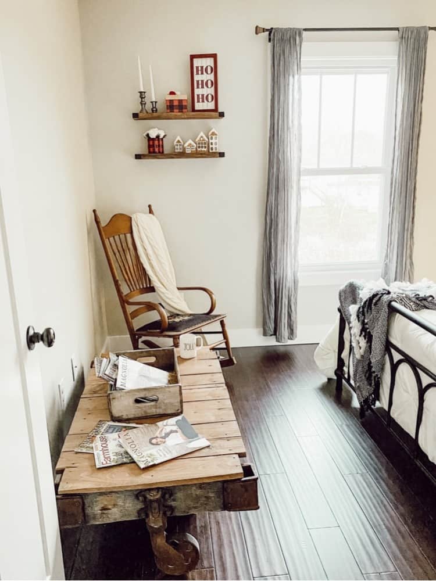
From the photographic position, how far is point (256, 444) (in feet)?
8.50

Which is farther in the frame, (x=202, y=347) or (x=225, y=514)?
(x=202, y=347)

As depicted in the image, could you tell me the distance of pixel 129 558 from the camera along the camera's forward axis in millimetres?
1837

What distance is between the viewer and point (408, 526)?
1.99m

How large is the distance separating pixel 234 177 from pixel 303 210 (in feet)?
2.04

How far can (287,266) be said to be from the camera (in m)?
3.74

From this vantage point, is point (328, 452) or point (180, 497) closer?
point (180, 497)

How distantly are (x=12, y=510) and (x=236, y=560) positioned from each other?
3.21 feet

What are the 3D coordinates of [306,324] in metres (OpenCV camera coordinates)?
(0.71, 0.27, 4.00)

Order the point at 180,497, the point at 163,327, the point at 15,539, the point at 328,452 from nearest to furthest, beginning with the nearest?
the point at 15,539 < the point at 180,497 < the point at 328,452 < the point at 163,327

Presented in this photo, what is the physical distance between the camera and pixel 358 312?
2.61 metres

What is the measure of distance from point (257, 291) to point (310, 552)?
2.24 metres

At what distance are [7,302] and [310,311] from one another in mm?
3034

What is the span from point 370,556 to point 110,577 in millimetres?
955

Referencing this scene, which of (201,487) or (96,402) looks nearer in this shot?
(201,487)

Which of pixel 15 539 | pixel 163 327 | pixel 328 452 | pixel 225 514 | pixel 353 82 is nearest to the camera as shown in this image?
pixel 15 539

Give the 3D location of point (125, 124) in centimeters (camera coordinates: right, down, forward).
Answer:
(-66, -118, 350)

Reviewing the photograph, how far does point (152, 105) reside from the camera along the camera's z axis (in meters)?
3.39

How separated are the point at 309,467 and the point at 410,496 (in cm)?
46

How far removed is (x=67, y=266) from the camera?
8.45 feet

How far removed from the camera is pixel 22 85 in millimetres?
1895

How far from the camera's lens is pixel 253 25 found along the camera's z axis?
3.41 metres

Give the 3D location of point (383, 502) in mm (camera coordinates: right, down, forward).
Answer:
(713, 913, 2127)
